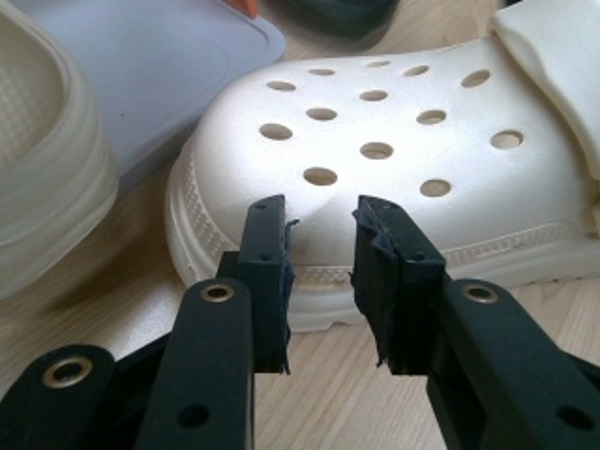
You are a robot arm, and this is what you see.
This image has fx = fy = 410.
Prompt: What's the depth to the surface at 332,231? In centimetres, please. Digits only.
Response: 10.2

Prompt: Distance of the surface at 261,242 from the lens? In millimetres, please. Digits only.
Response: 78

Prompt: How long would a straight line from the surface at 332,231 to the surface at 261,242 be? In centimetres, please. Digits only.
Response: 2.9

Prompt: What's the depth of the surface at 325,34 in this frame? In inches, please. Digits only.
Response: 10.4

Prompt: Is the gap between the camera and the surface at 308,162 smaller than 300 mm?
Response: Yes

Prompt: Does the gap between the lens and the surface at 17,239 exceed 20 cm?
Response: No

